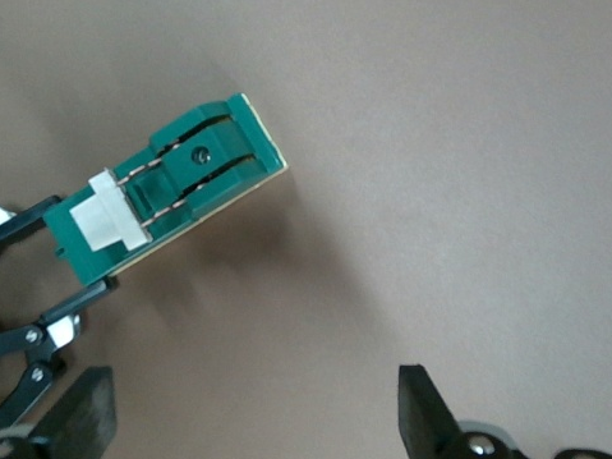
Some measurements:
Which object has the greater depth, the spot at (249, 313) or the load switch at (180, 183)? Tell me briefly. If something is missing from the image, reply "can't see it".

I think the spot at (249, 313).

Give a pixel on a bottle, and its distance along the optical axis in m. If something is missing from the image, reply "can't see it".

can't see it

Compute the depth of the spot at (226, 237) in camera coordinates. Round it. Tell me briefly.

I'd estimate 0.27 m.

